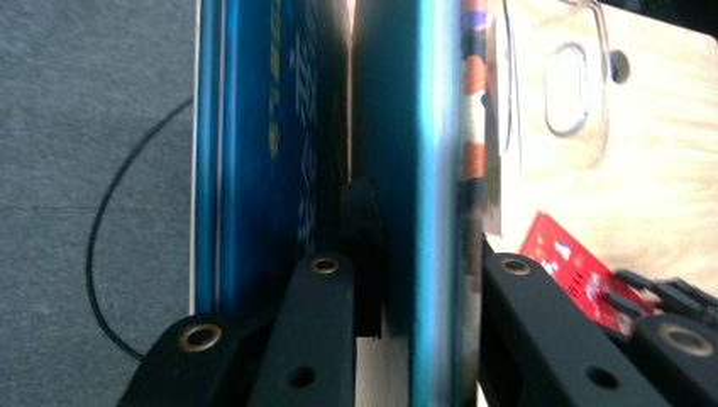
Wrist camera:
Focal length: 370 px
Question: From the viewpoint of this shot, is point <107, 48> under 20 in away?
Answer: no

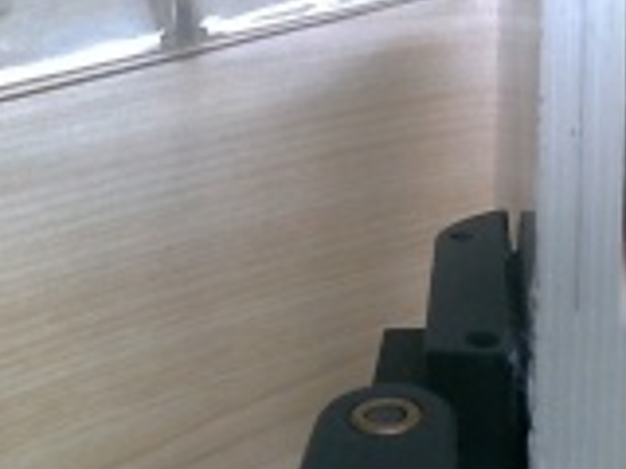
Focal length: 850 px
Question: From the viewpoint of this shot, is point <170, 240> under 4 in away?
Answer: no

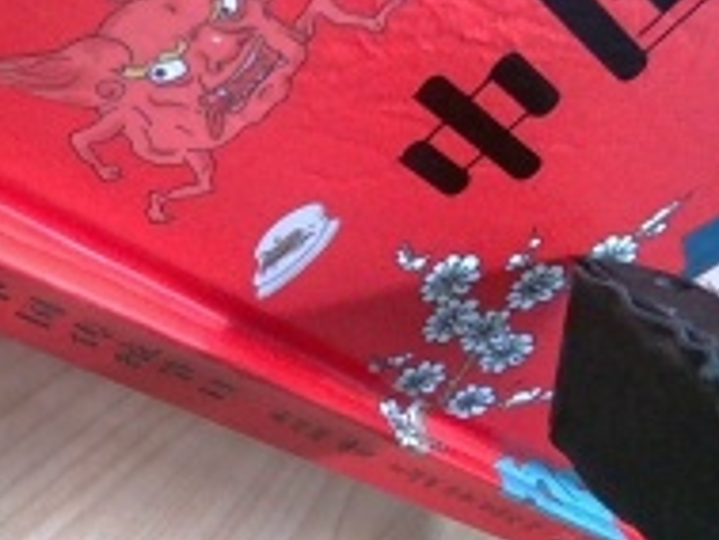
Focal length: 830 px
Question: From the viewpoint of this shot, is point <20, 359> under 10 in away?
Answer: yes

